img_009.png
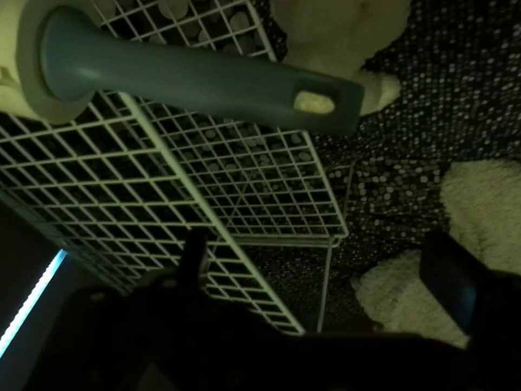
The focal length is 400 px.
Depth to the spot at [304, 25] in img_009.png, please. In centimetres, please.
About 32.0 cm.
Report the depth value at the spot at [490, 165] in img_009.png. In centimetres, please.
About 56.9 cm.
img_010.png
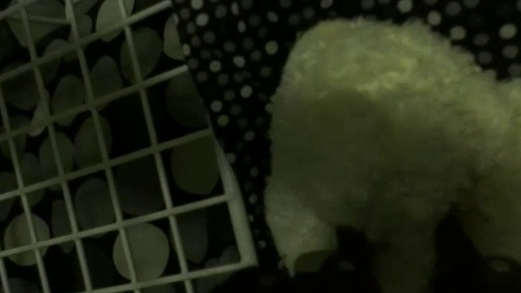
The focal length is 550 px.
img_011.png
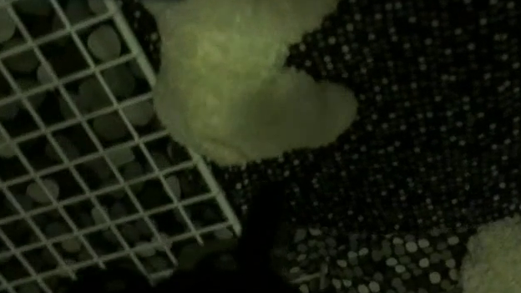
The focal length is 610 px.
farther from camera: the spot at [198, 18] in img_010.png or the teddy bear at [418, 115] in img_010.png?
The spot at [198, 18] in img_010.png.
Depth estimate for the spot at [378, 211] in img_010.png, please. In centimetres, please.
About 14.9 cm.
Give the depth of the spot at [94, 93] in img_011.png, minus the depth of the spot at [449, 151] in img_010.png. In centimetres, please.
25.7 cm.
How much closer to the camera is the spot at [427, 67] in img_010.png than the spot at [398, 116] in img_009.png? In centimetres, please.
29.2 cm.
